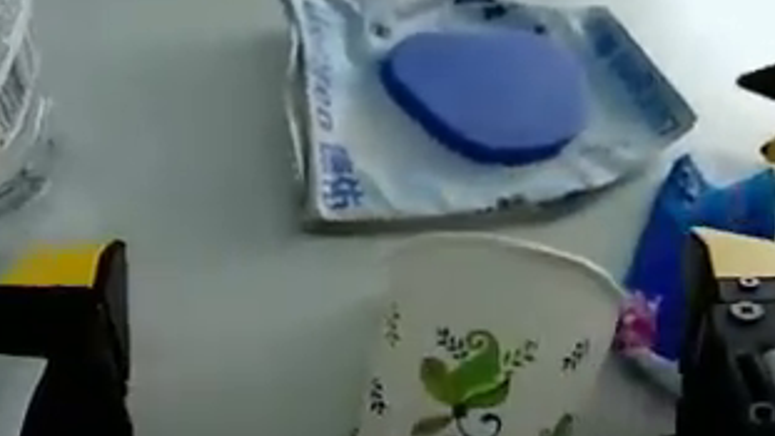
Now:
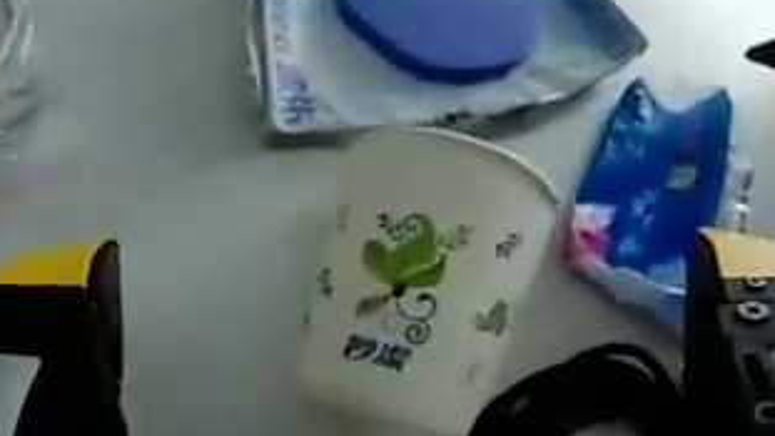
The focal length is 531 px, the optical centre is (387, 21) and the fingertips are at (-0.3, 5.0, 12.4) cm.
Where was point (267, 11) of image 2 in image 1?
[310, 82]
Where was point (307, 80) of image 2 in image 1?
[353, 161]
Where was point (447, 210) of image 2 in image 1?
[511, 324]
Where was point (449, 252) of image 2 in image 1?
[514, 369]
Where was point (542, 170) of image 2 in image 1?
[604, 268]
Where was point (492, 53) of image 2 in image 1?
[543, 131]
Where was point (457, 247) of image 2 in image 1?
[523, 364]
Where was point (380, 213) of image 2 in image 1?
[439, 328]
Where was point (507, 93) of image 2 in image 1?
[558, 176]
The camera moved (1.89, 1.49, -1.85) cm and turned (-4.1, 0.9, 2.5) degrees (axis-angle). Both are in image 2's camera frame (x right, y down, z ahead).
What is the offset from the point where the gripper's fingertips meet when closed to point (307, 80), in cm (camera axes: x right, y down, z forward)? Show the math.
In image 1: (353, 161)
Lens distortion: small
With the camera's turn undone = (353, 161) rotated by (4.1, -0.9, -2.5) degrees = (350, 123)
Disparity in x = 350 - 307 = 43 px
Pixels from centre = 350 - 387 = -37 px
Depth = (focal length * move right - pixels from centre * move ahead) / disparity = (531 * 1.89 - (-37) * (-1.85)) / 43 = (1003.59 - 68.45) / 43 = 935.14 / 43 = 21.7 cm
Right of the camera = (x - centre x) * depth / focal length = (307 - 387) * 21.7 / 531 = -3.3 cm
Down from the camera = (y - centre y) * depth / focal length = (80 - 21) * 21.7 / 531 = 2.4 cm
Offset = (right, down, depth) - fingertips = (-3.3, 2.4, 21.7) - (-0.3, 5.0, 12.4) = (-3.0, -2.6, 9.3) cm
Is that point where the fingertips would close? no
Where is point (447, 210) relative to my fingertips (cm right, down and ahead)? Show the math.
In image 1: (511, 324)
Lens distortion: too large to triangulate
Estimated depth: about 13.6 cm
Right of the camera: about 1.6 cm
Down from the camera: about 5.1 cm
Offset = (right, down, depth) - fingertips = (1.6, 5.1, 13.6) - (-0.3, 5.0, 12.4) = (1.9, 0.1, 1.2) cm
Is that point where the fingertips would close? maybe
